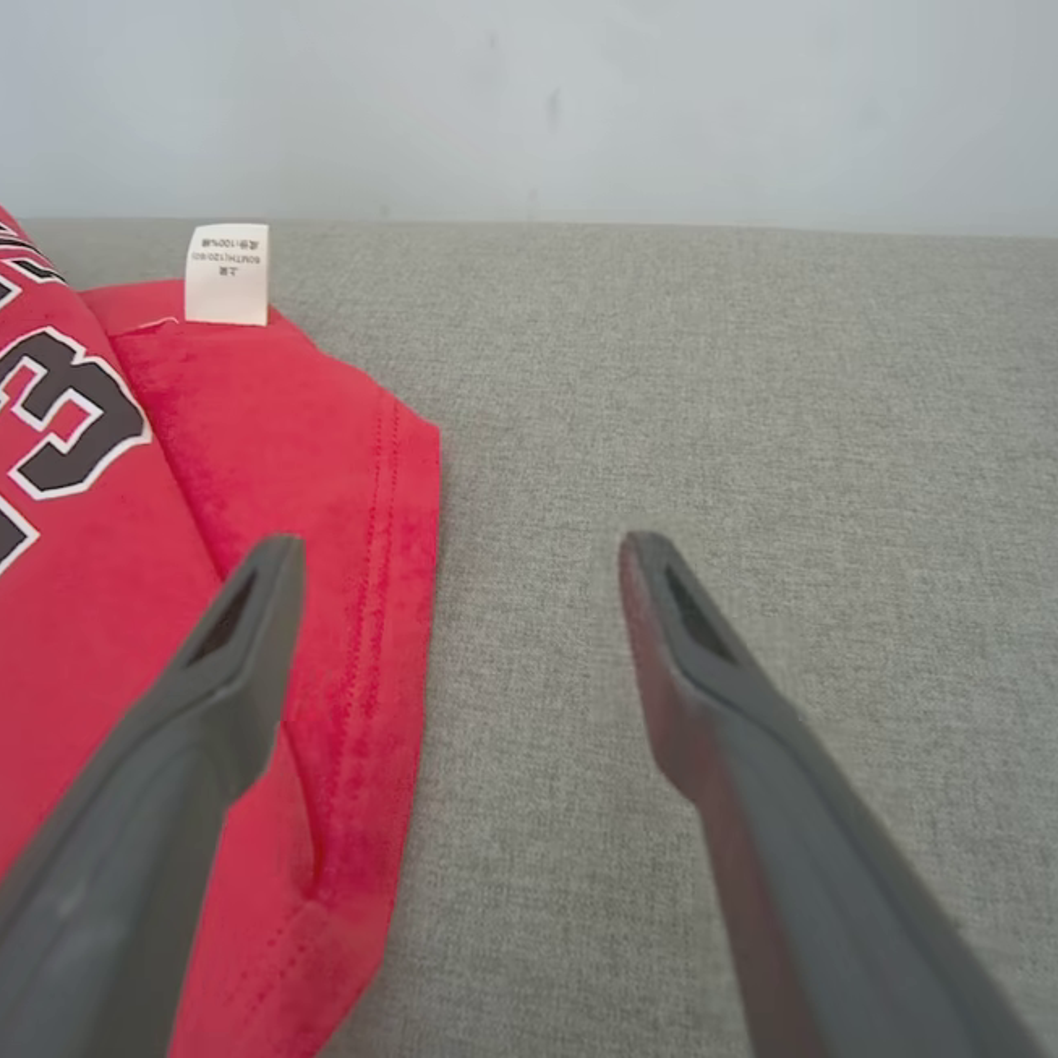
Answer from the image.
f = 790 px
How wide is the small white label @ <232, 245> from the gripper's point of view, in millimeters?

Approximately 25mm.

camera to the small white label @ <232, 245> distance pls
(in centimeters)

Approximately 23.7cm.

